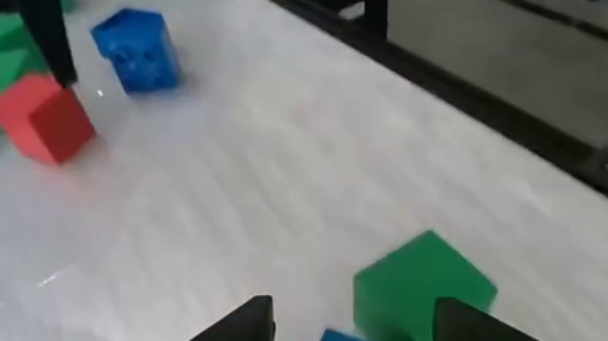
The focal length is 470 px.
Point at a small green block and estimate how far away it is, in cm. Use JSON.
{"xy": [425, 272], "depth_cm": 14.0}
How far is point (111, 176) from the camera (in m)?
0.23
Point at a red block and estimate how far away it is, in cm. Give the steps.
Pixel: (39, 112)
Endpoints: (18, 82), (70, 156)
Size in pixels = √((70 − 18)² + (156 − 82)²) = 90 px
True size ≈ 4.3 cm
Depth = focal length × true size / size in pixels = 470 × 4.3 / 90 = 22.5 cm
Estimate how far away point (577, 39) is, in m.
1.79
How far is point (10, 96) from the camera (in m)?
0.23
